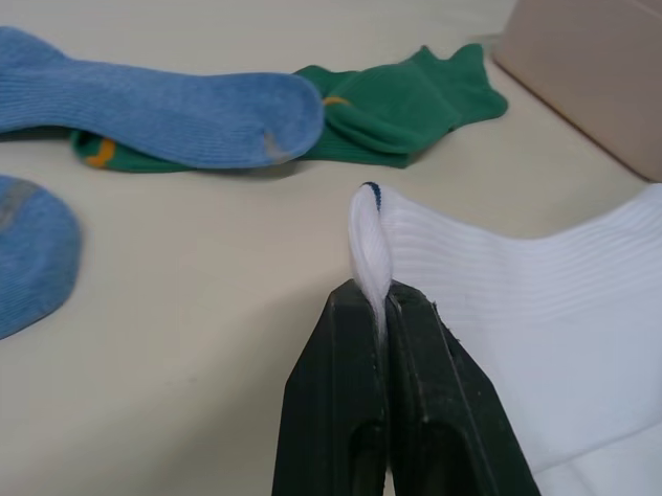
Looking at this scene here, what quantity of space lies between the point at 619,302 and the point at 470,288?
0.204 feet

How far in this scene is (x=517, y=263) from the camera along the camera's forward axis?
14.2 cm

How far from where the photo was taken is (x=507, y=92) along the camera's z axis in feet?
1.232

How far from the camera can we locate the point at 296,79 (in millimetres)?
235

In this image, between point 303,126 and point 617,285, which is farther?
point 303,126

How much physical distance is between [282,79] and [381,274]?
0.612ft

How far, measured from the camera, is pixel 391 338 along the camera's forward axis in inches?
2.89

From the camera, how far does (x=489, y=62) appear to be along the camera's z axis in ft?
1.305

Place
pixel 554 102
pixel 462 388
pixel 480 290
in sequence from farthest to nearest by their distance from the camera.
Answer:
pixel 554 102 → pixel 480 290 → pixel 462 388

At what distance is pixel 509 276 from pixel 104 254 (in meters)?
0.156

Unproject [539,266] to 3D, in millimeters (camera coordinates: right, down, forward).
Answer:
(74, 7, 146)

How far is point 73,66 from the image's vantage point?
22.3 centimetres

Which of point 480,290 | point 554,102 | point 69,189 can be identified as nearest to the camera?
point 480,290

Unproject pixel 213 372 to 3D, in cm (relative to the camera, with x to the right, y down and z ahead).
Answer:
(-4.4, 4.6, 15.4)

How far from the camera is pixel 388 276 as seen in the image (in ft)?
0.282

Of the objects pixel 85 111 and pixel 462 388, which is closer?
pixel 462 388

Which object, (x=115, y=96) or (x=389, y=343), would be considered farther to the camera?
(x=115, y=96)

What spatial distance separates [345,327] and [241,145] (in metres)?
0.171

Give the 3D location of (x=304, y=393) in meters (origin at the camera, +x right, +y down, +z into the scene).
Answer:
(-0.004, 0.022, 0.062)

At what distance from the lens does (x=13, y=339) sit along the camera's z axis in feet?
0.461

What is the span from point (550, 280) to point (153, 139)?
0.190 m

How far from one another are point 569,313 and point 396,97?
0.180 m

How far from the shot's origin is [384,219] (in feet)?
0.352
